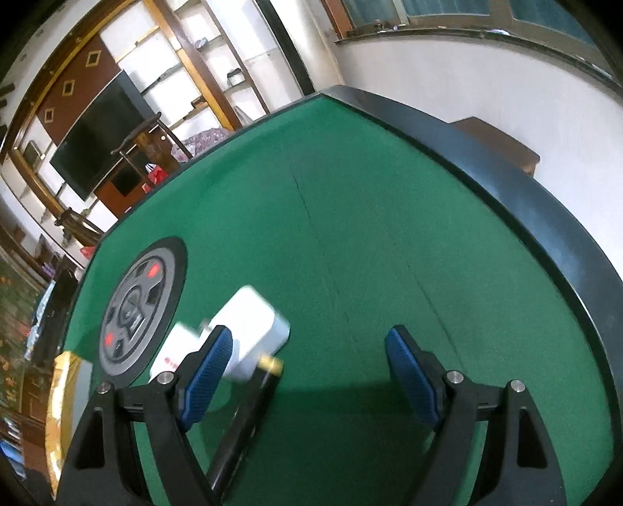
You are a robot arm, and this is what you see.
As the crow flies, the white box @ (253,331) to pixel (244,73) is 203.3 cm.
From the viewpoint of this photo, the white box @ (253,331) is 12.7 cm away.
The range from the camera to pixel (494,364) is 9.2 cm.
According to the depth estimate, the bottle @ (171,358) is 12.5 cm from the camera.
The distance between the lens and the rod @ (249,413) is 10.9 cm.
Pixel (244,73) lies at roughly 138.9 cm from the camera.
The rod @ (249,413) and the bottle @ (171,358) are 6.1 cm apart.
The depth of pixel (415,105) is 103.2 cm.
